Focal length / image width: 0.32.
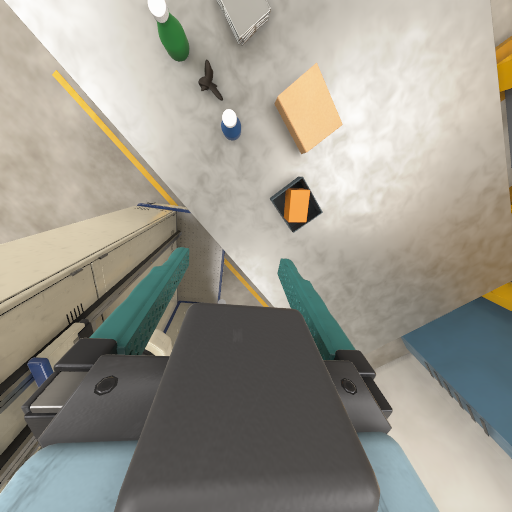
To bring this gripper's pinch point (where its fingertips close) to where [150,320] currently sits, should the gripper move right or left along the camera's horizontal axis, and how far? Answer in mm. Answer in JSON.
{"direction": "left", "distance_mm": 32}

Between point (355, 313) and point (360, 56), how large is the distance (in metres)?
0.929

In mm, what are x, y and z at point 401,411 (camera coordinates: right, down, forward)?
(1519, 1623, 1922)

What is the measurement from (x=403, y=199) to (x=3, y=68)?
7.001 ft

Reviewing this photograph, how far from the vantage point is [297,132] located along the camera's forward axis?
1.710ft

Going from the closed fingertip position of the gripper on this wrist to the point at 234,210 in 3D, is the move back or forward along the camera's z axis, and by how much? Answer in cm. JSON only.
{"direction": "forward", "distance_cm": 48.3}

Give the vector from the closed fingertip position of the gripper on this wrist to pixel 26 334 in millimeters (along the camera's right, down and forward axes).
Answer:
(-443, 153, 203)

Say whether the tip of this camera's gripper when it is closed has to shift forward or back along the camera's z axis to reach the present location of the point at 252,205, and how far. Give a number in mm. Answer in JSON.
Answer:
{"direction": "forward", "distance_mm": 480}

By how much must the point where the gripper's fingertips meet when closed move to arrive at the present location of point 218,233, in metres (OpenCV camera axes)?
(-0.120, -0.088, 0.512)

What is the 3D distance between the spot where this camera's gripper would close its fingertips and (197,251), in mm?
1260

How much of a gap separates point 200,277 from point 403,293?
1267mm

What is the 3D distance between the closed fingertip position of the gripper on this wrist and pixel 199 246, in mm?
1242

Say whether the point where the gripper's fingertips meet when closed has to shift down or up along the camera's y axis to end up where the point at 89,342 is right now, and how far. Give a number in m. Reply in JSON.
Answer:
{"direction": "down", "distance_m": 0.025}

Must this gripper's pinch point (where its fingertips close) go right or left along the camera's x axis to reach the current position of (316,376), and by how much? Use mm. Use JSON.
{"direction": "right", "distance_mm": 30}

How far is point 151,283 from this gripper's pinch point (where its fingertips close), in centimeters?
7.7

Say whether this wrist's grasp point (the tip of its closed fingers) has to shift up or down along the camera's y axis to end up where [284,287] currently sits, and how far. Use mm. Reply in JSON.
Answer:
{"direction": "down", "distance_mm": 20}

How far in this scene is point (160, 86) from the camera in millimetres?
503

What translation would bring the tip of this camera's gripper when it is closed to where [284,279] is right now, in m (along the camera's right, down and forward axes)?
(0.042, 0.014, -0.018)

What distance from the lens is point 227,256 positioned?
1.564 m

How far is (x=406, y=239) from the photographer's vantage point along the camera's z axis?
745mm
